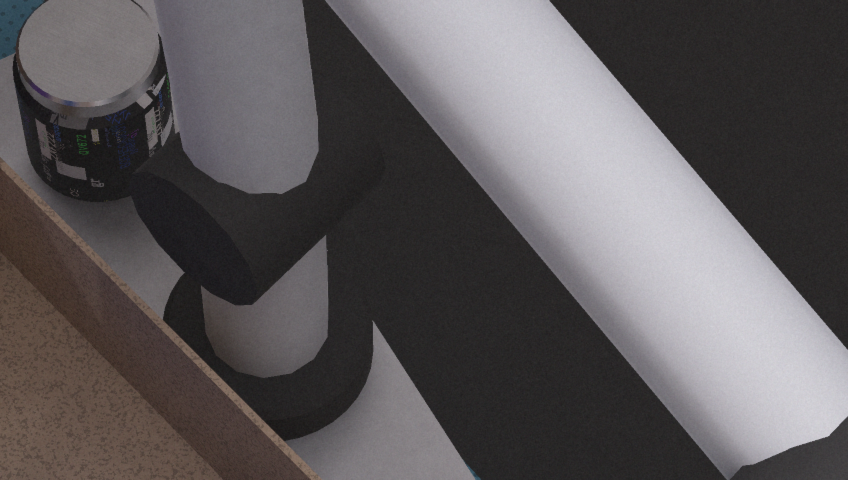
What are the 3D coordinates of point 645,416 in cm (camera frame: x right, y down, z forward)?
(17.6, 14.0, 239.7)

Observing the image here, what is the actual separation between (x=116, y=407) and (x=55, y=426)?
0.04 metres

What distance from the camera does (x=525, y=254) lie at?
2.47m

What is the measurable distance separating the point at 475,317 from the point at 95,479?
0.80 meters

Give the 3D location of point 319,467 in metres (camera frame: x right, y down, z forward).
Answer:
(-0.058, 0.127, 1.688)

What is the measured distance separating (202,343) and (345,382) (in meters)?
0.08

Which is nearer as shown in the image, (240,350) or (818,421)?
(818,421)

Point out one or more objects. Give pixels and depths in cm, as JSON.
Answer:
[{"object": "jar", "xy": [91, 94], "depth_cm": 168.7}]

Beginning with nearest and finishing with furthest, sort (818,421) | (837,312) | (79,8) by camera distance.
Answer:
(818,421), (79,8), (837,312)

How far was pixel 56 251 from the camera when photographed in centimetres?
165.9

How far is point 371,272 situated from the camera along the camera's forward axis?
2460 mm

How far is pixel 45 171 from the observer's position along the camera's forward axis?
1.76 m

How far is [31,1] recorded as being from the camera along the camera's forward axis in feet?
6.06

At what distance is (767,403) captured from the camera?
1167 millimetres

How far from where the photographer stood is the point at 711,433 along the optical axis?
1.18 m

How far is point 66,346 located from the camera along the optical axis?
1721mm

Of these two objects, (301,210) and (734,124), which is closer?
(301,210)

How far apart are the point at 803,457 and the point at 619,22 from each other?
1.46 m
